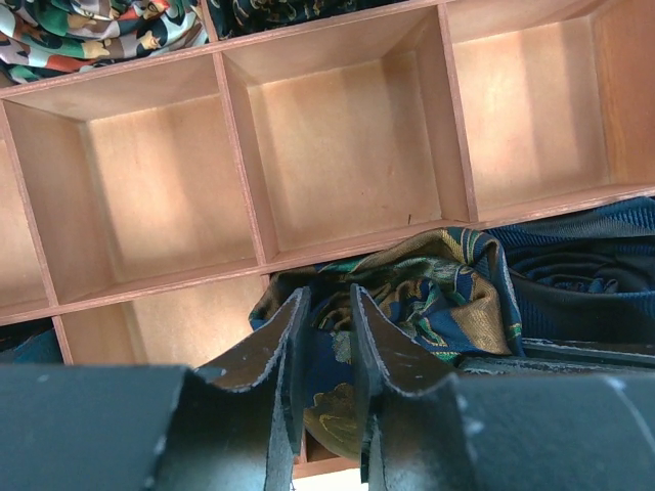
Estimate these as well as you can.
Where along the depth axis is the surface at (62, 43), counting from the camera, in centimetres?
16 cm
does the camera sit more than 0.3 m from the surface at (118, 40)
no
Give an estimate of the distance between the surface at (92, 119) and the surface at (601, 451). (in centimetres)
22 cm
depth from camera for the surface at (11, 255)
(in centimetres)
20 cm
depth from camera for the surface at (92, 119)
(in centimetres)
19 cm
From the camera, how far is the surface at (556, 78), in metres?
0.19 m
